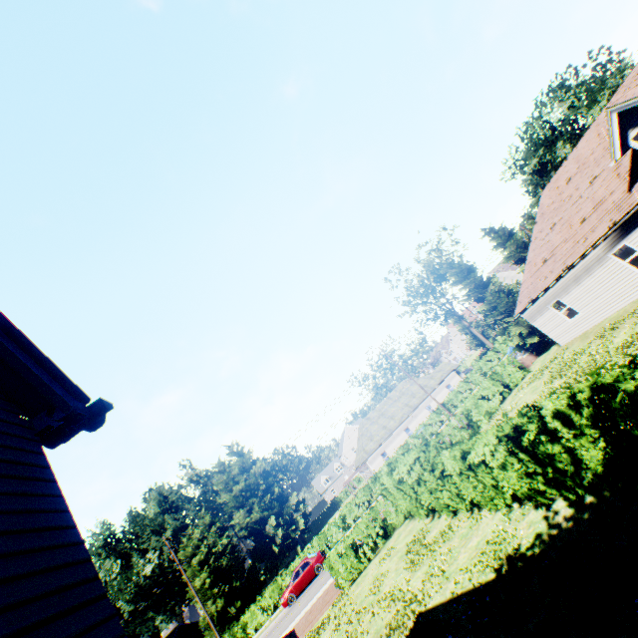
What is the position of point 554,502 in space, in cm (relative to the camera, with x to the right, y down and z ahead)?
(641, 500, 867)

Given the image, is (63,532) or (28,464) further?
(28,464)

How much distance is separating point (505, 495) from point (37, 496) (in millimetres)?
11359

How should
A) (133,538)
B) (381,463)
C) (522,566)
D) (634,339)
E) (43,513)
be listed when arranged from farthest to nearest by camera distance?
(133,538), (381,463), (634,339), (522,566), (43,513)

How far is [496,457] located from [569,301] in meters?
15.7

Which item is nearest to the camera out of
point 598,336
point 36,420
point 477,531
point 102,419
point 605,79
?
point 36,420

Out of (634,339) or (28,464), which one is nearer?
(28,464)

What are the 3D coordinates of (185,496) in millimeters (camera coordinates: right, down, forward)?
(-33245, 44451, 79688)

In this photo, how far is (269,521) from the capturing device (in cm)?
5922

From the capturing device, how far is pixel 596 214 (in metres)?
16.8

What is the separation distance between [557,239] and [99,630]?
24.8 metres

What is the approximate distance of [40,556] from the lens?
241 cm

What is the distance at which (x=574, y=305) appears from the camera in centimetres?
1966

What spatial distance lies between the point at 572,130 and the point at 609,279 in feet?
52.1

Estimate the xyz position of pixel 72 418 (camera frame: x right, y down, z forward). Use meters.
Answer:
(-2.72, 1.09, 3.52)

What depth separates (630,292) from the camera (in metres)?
17.0

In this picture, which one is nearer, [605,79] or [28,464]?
[28,464]

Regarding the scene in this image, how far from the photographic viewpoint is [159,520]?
5559cm

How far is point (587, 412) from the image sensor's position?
619 centimetres

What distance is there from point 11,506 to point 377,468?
47.1m

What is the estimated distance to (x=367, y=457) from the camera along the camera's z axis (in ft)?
147

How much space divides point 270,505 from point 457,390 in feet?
144

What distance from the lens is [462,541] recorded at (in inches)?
441
